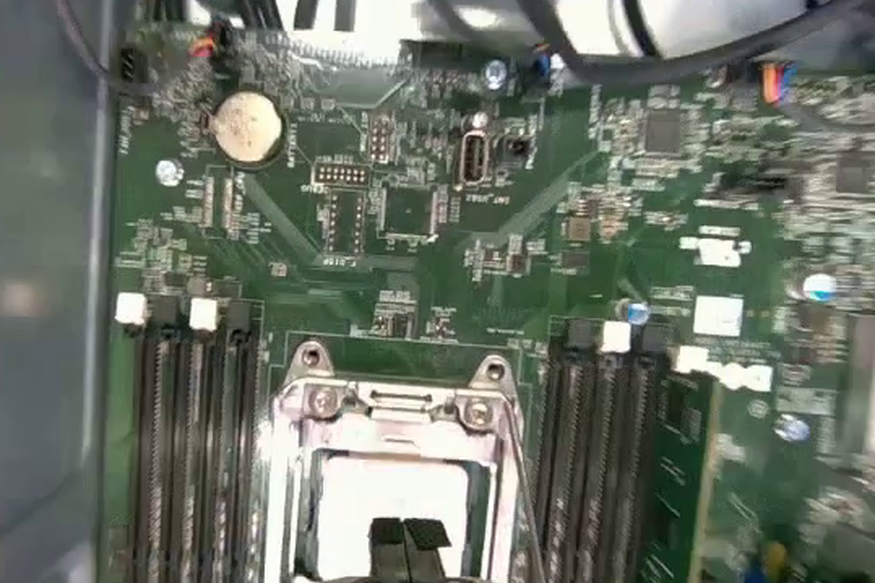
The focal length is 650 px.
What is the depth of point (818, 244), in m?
0.194
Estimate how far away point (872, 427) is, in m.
0.186
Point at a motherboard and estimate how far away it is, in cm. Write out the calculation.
Pixel: (413, 267)
Edges: (110, 338), (853, 366)
Apparent size = sqrt((853 - 110)^2 + (366 - 338)^2) = 744 px
True size: about 22.8 cm
Depth = focal length * true size / apparent size = 650 * 22.8 / 744 = 19.9 cm
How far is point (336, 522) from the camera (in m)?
0.194
